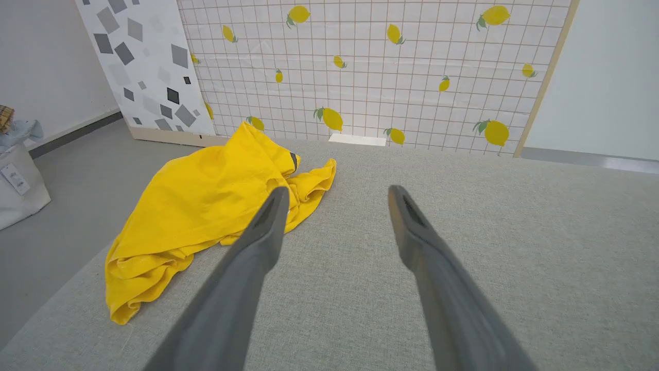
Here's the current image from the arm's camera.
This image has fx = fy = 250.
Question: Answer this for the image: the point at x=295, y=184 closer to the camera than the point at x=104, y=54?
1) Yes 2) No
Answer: 1) Yes

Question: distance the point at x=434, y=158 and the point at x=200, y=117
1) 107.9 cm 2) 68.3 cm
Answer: 1) 107.9 cm

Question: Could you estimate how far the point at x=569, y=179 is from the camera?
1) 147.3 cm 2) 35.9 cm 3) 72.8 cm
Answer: 2) 35.9 cm

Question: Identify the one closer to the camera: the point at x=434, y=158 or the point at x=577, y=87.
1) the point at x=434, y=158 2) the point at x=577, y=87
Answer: 1) the point at x=434, y=158

